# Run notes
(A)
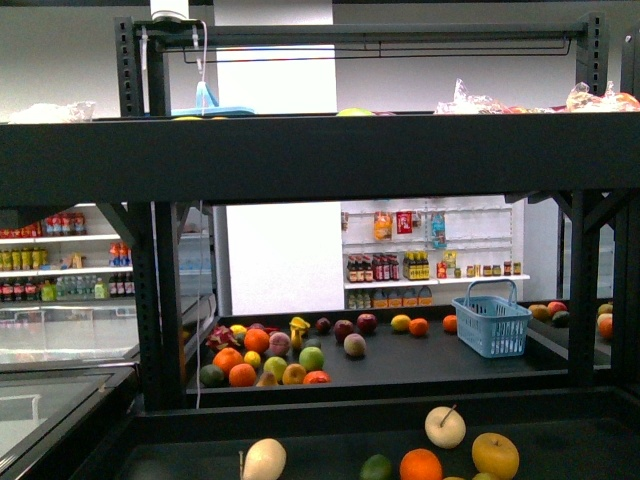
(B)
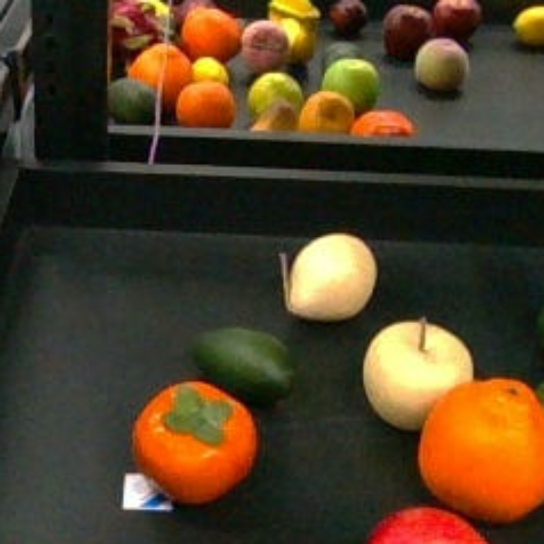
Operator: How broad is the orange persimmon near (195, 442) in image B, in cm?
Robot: My estimate is 8.4 cm.
